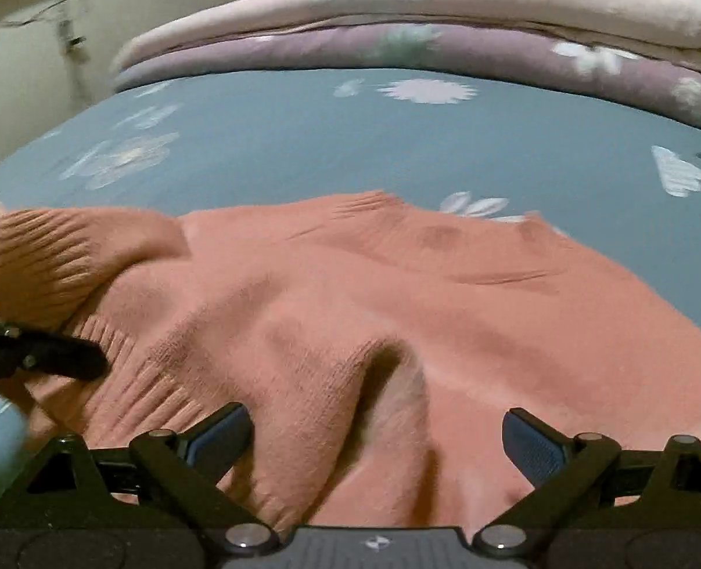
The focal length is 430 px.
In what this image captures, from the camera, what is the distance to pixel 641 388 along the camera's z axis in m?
0.187

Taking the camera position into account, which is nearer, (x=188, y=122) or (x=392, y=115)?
(x=392, y=115)

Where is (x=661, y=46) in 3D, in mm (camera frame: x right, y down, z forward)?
(516, -420, 510)

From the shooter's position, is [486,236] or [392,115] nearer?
[486,236]

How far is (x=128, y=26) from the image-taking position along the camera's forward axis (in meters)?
1.572

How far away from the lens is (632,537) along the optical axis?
1.78 inches

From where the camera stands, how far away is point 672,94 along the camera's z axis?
509 millimetres

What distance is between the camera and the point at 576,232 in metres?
0.323

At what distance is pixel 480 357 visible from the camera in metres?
0.228

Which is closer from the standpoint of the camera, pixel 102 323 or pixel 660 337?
pixel 102 323

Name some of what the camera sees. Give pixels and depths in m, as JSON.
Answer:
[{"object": "sweater", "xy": [450, 318], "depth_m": 0.254}, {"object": "ribbed hem", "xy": [44, 259], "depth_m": 0.160}]

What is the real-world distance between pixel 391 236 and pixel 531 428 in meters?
0.235

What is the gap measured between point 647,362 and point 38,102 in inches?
79.53

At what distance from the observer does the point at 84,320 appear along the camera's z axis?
6.51 inches

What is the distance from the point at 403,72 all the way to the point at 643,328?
0.673m

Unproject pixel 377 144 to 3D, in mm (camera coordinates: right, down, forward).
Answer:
(30, -164, 487)

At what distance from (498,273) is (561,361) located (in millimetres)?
82

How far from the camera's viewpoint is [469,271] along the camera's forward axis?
0.930 feet
